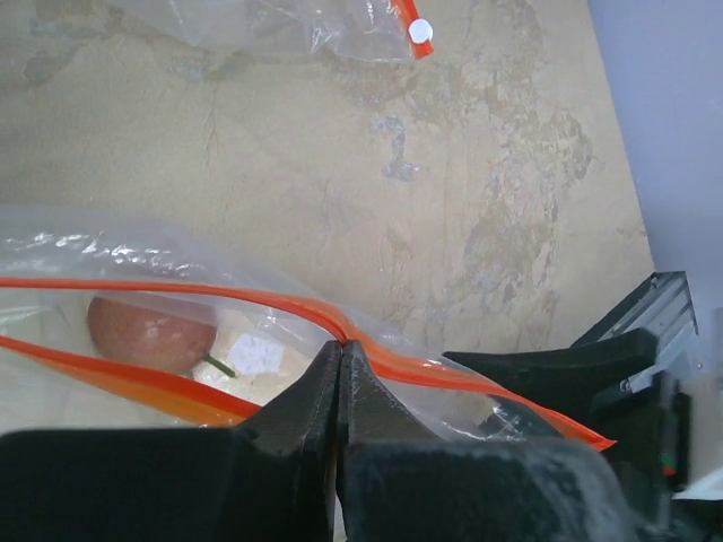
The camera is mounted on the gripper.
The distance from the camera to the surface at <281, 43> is 32 cm.
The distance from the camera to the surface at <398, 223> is 37 cm.
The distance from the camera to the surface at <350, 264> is 34 cm.
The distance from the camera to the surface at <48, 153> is 24 cm.
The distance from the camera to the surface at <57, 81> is 25 cm.
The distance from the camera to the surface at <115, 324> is 23 cm.
